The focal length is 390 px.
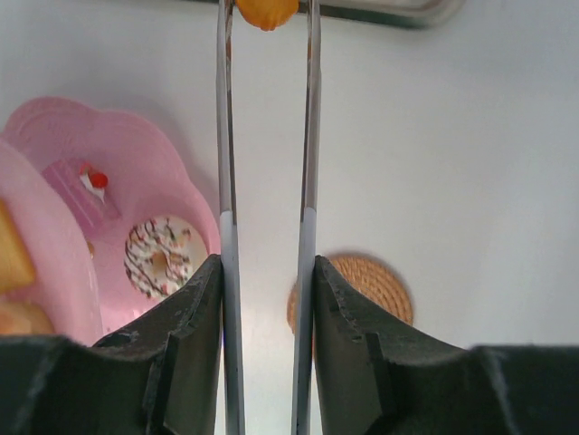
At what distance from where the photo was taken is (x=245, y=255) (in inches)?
12.86

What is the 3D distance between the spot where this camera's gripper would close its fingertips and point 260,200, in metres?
0.173

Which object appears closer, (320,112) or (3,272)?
(3,272)

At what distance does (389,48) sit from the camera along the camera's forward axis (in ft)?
0.954

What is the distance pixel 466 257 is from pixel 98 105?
327mm

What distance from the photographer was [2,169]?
0.711 ft

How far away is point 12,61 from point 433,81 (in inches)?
14.05

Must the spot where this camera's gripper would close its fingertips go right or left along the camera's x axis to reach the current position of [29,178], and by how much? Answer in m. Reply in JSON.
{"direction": "left", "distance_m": 0.139}

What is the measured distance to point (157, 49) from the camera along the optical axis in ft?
1.032

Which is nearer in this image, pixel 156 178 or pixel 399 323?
pixel 399 323

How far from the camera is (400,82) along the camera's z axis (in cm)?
29.3

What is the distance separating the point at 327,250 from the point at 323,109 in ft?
0.365

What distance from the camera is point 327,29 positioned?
29.5cm

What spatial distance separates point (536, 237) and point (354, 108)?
0.544 ft

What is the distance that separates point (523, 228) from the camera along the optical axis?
0.294 metres

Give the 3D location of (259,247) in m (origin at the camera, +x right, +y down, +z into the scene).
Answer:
(-0.026, 0.025, 0.324)

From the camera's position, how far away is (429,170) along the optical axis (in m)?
0.298

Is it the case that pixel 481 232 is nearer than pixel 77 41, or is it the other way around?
pixel 481 232

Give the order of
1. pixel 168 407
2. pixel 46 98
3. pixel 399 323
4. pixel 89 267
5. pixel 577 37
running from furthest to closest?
pixel 46 98, pixel 577 37, pixel 89 267, pixel 399 323, pixel 168 407

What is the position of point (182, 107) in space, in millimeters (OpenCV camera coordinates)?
(-89, -91, 318)

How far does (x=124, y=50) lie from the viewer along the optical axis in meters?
0.319

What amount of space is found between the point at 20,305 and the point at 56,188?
0.117 metres

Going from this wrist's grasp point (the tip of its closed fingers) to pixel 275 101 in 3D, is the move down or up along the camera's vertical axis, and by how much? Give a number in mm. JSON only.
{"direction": "up", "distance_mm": 109}

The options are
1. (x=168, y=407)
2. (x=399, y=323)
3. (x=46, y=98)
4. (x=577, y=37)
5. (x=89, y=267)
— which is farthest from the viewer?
(x=46, y=98)

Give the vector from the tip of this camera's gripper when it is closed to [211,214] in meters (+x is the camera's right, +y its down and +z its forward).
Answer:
(-0.056, -0.020, 0.165)

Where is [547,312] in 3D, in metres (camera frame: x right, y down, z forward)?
(0.195, 0.072, 0.300)

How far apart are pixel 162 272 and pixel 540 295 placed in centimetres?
28.8
